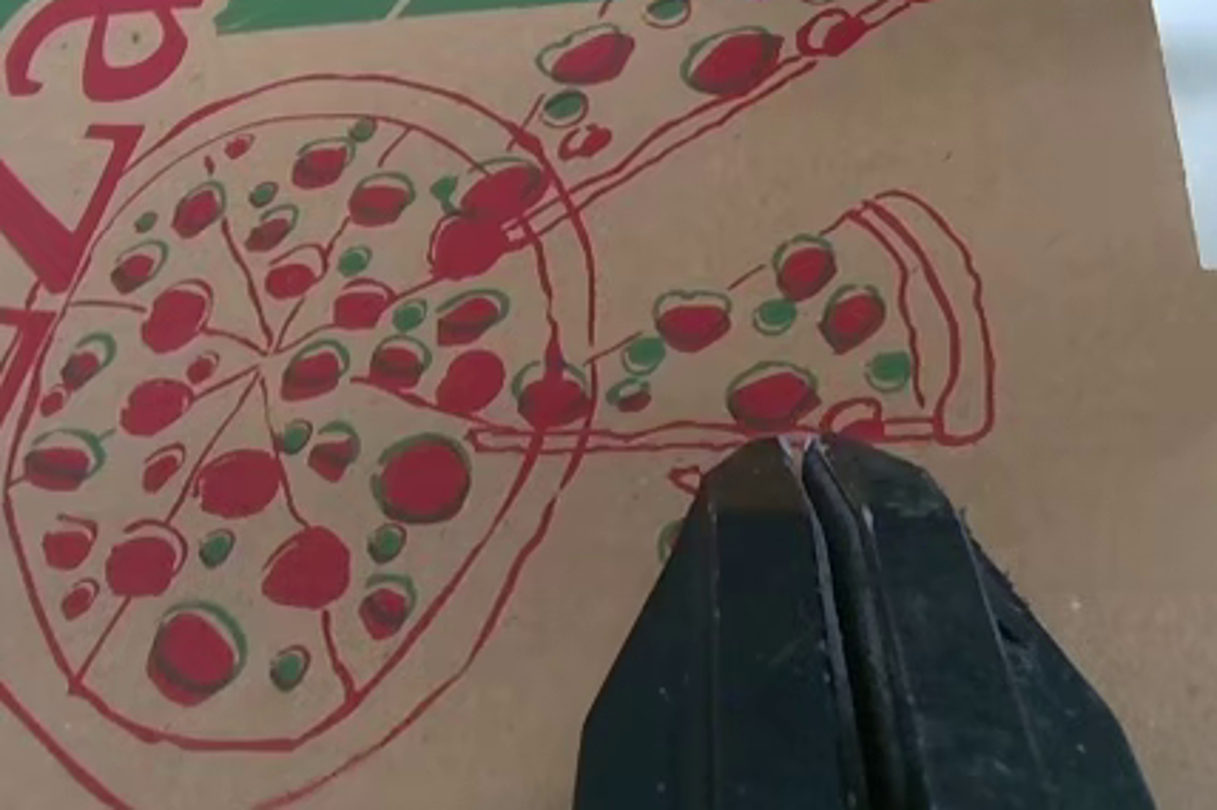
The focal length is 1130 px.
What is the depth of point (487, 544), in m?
0.11
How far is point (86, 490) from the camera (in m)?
0.12
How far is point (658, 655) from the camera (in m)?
0.07
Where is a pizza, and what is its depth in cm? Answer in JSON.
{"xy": [248, 535], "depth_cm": 11.7}
